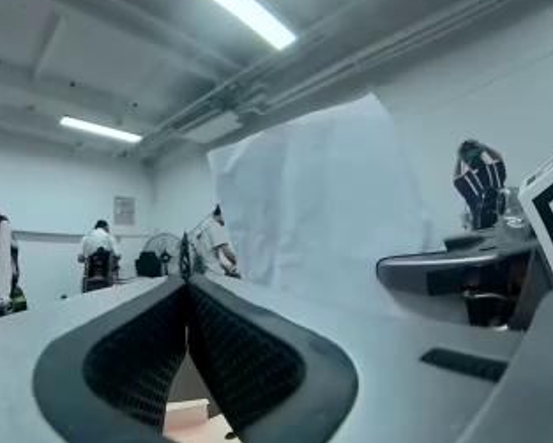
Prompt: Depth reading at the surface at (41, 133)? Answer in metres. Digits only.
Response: 2.85

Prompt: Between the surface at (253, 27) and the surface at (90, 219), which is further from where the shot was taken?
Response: surface at (90, 219)

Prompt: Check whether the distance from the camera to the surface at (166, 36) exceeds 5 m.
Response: No

